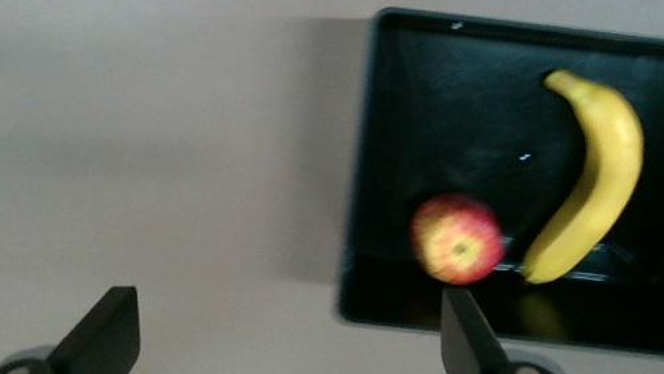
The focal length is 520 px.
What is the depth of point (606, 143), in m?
0.43
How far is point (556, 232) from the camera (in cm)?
45.1
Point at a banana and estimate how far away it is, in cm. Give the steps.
Location: (608, 121)
Edges: (576, 264), (598, 84)
Size in the image = √((598 - 576)² + (264 - 84)²) = 181 px
Actual size ≈ 15.6 cm
Distance = focal length · actual size / size in the image = 520 · 15.6 / 181 = 44.8 cm
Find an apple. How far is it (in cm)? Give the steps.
Location: (455, 232)
Edges: (445, 193), (467, 282)
Size in the image = √((467 - 445)² + (282 - 193)²) = 92 px
Actual size ≈ 7.5 cm
Distance = focal length · actual size / size in the image = 520 · 7.5 / 92 = 42.4 cm
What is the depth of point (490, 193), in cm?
47.8
